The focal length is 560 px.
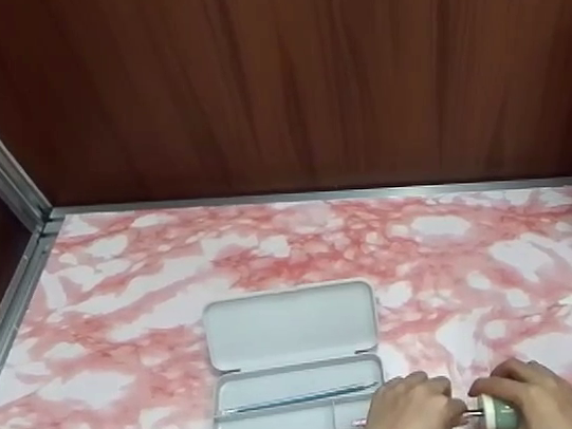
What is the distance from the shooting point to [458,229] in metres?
0.774

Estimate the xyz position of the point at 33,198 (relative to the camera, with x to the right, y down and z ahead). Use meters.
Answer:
(-0.384, -0.026, 0.939)

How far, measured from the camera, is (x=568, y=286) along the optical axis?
685 mm

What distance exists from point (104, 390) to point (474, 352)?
451 millimetres

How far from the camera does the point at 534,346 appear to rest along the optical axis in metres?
0.646

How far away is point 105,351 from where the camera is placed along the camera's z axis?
0.756 metres

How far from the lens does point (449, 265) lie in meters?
0.740

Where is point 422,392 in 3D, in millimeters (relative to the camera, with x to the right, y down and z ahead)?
(129, 169, 516)

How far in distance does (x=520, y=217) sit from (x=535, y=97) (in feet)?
0.571

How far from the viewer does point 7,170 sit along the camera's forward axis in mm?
884

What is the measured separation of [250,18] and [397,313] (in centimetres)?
40.7

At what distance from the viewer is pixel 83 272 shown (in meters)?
0.844

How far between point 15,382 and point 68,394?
0.074m

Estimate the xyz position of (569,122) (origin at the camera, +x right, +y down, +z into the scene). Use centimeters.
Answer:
(40.5, -13.1, 74.2)

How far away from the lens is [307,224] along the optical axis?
828mm

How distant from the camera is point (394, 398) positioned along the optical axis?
1.721 feet
